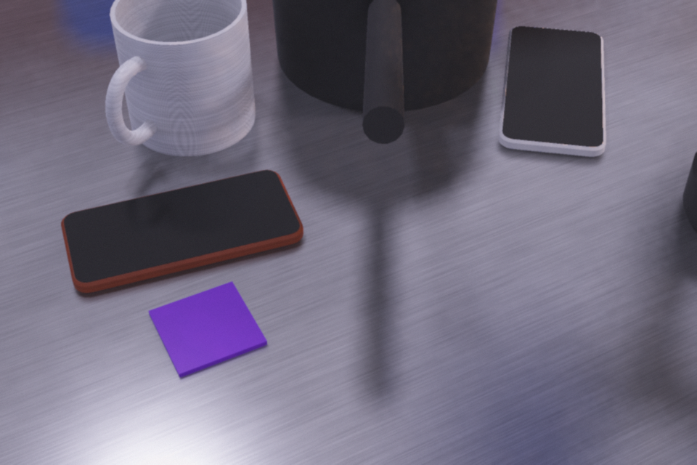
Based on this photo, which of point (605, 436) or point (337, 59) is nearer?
point (605, 436)

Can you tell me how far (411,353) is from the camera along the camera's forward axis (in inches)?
21.87

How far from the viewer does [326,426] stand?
520 millimetres

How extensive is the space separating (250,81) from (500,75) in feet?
0.63

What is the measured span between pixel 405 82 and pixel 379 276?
0.17m

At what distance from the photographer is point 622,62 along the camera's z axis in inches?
30.11

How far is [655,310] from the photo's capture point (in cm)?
57.8

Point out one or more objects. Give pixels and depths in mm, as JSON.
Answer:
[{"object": "tile", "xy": [207, 328], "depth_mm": 565}, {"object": "mug", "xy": [181, 77], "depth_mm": 640}]

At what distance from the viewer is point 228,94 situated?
664 mm

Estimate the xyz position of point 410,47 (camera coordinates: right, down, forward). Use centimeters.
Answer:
(4.2, -12.6, 68.2)

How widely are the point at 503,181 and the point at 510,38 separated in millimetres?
164

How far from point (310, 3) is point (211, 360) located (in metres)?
0.26

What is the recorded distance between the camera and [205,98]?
655 mm

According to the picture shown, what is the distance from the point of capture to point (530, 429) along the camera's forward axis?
0.52 metres

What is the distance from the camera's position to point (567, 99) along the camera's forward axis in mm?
715

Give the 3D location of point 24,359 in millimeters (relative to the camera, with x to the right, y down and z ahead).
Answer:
(-180, 70, 554)

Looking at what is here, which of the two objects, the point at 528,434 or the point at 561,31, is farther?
the point at 561,31

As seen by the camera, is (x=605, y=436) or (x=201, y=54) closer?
(x=605, y=436)
